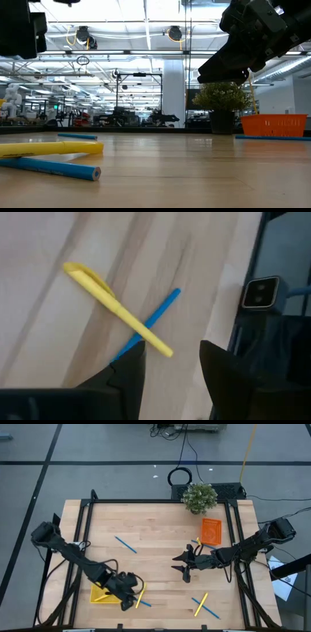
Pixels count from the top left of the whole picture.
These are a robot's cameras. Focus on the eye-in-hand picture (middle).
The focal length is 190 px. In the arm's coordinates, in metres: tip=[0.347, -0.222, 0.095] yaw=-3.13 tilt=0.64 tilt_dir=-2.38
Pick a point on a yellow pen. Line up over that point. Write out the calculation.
Yellow pen: at (116, 309)
Spot straight below the gripper: (120, 341)
Error right in the image ≈ -0.010 m
Error up in the image ≈ 0.032 m
Image right, in the arm's axes = (cos(yaw), sin(yaw)) = (cos(-3.13), sin(-3.13)) = (-1.000, -0.012)
Image up, in the arm's axes = (-sin(yaw), cos(yaw)) = (0.012, -1.000)
Move = error right · image right + error up · image up = -0.010 · (-1.000, -0.012) + 0.032 · (0.012, -1.000) = (0.010, -0.032) m
Target = tip + move = (0.347, -0.222) + (0.010, -0.032) = (0.357, -0.254) m
Distance to move = √(0.010² + (-0.032)²) = 0.034 m
Lined up already (within 0.02 m)? 0.034 ≥ 0.02, so no
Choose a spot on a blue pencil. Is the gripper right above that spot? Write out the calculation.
Blue pencil: at (155, 319)
Spot straight below the gripper: (120, 341)
Error right in the image ≈ 0.039 m
Error up in the image ≈ 0.025 m
Image right, in the arm's axes = (cos(yaw), sin(yaw)) = (cos(-3.13), sin(-3.13)) = (-1.000, -0.012)
Image up, in the arm's axes = (-sin(yaw), cos(yaw)) = (0.012, -1.000)
Move = error right · image right + error up · image up = 0.039 · (-1.000, -0.012) + 0.025 · (0.012, -1.000) = (-0.039, -0.025) m
Target = tip + move = (0.347, -0.222) + (-0.039, -0.025) = (0.308, -0.247) m
Distance to move = √((-0.039)² + (-0.025)²) = 0.046 m
Lined up (within 0.02 m)? 0.046 ≥ 0.02, so no
